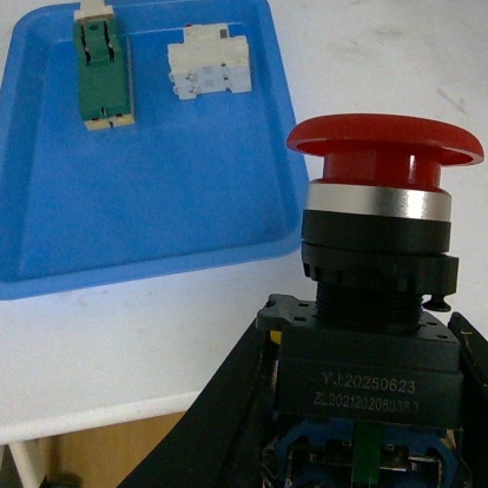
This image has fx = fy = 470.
To fit around the white component seen at (211,63), the fingers should spread 7 centimetres.
The depth of the blue tray seen at (193,188) is 41 centimetres.
The depth at the white component seen at (211,63) is 44 centimetres.
From the white component seen at (211,63) to the blue tray seen at (193,188) it is 12 centimetres.
